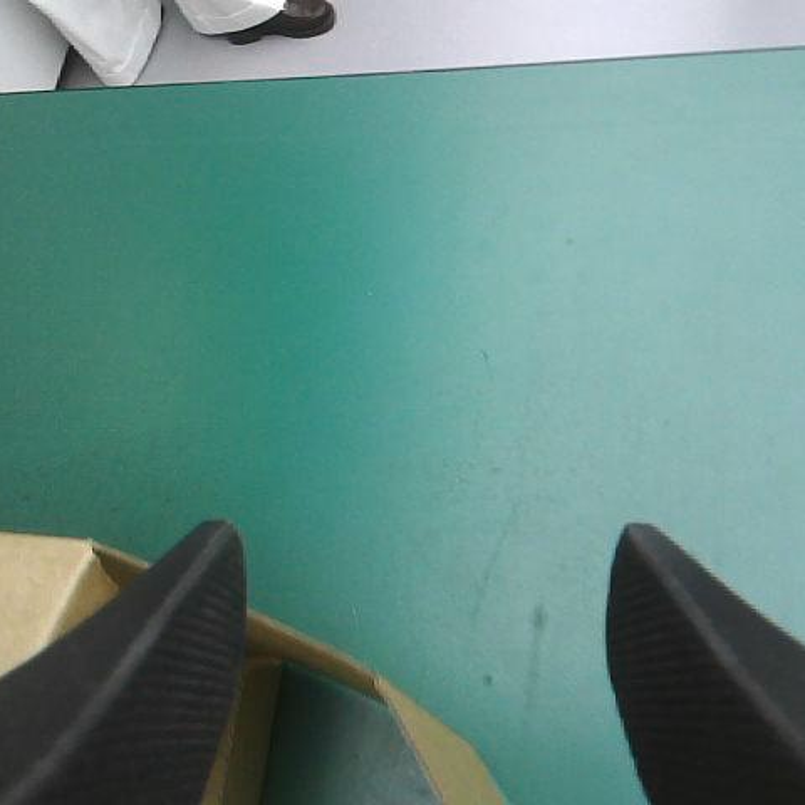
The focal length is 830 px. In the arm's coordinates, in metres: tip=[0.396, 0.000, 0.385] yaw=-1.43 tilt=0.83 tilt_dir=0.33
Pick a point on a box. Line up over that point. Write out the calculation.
Box: at (321, 730)
Going straight down, the gripper lands at: (543, 713)
Gap right in the picture: about -0.109 m
Gap up in the picture: about -0.009 m
Picture right, in the arm's axes = (cos(yaw), sin(yaw)) = (cos(-1.43), sin(-1.43)) = (0.140, -0.990)
Picture up, in the arm's axes = (-sin(yaw), cos(yaw)) = (0.990, 0.140)
Move = gap right * picture right + gap up * picture up = -0.109 * (0.140, -0.990) + (-0.009) * (0.990, 0.140) = (-0.024, 0.107) m
New position = tip + move = (0.396, 0.000) + (-0.024, 0.107) = (0.372, 0.107) m
Distance to move = sqrt((-0.024)^2 + 0.107^2) = 0.110 m
Lined up before the move (within 0.02 m)? 0.110 >= 0.02, so no
